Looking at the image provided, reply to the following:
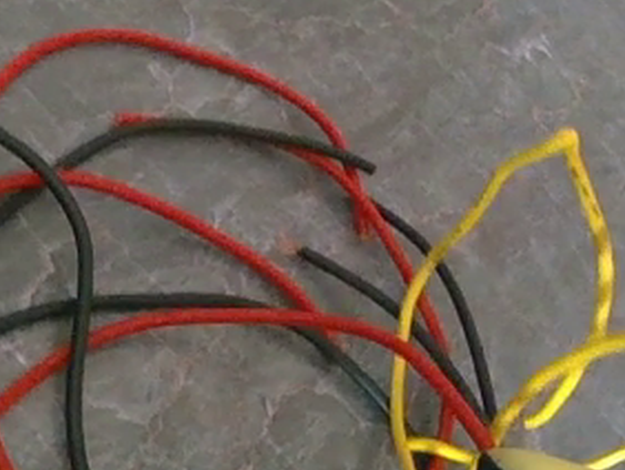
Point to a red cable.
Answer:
(169, 320)

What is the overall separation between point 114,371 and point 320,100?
107 mm

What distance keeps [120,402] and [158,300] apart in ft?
0.08

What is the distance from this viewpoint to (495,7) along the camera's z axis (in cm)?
32.6

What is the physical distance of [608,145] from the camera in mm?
322

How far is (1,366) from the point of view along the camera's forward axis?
6.56 inches

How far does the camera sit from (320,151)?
0.764 ft

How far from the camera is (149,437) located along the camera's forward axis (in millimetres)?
178

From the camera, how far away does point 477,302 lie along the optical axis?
248mm

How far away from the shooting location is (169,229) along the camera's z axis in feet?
0.66

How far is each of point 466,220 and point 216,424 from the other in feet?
0.34

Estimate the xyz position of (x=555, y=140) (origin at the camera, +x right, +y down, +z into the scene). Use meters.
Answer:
(0.077, -0.030, 0.286)

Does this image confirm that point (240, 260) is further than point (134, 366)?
Yes

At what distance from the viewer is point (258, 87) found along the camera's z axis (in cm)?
24.0

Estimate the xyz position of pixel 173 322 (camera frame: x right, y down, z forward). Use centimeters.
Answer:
(-3.0, 1.9, 18.8)

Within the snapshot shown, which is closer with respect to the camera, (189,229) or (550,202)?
(189,229)

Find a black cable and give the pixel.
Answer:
(80, 318)

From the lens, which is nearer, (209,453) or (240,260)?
(209,453)

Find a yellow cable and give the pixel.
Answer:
(606, 269)

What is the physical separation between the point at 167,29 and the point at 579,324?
0.483 feet
